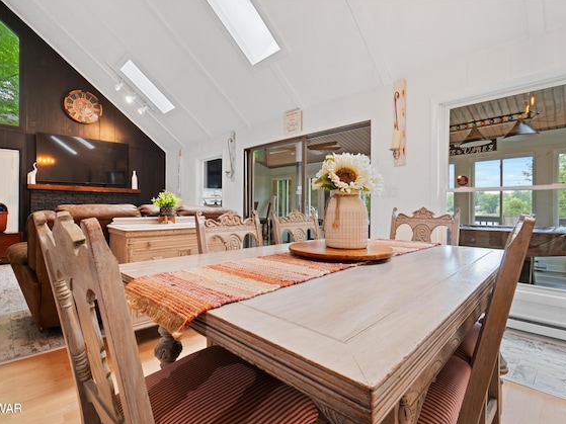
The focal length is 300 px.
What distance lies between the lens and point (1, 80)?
214 inches

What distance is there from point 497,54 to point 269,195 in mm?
3392

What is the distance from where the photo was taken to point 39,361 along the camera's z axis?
1.84 meters

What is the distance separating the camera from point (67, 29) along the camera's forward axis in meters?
5.05

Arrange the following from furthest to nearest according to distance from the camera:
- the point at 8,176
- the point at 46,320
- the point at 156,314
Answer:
the point at 8,176 → the point at 46,320 → the point at 156,314

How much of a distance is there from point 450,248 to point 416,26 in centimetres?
210

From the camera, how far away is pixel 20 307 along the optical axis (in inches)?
112

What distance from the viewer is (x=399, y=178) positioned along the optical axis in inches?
123

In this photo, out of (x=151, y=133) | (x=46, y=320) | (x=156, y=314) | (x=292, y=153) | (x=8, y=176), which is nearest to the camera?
(x=156, y=314)

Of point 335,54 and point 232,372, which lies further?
point 335,54

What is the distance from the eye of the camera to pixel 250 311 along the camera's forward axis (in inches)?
26.2

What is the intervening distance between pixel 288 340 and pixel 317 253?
2.43ft

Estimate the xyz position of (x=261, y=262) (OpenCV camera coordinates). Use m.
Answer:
(-0.09, 0.20, 1.20)

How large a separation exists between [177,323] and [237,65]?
13.1ft

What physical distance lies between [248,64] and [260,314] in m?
3.86

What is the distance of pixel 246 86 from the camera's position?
417 centimetres

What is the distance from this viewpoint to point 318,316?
2.10 ft

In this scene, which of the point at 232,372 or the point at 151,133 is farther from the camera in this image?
the point at 151,133

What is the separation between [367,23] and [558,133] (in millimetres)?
1839

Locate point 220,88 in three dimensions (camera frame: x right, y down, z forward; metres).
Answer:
(-0.93, -1.82, 4.41)

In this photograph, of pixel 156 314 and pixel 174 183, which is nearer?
pixel 156 314

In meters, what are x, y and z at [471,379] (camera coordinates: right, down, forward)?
(0.43, 0.38, 0.70)

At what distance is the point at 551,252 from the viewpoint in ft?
8.15
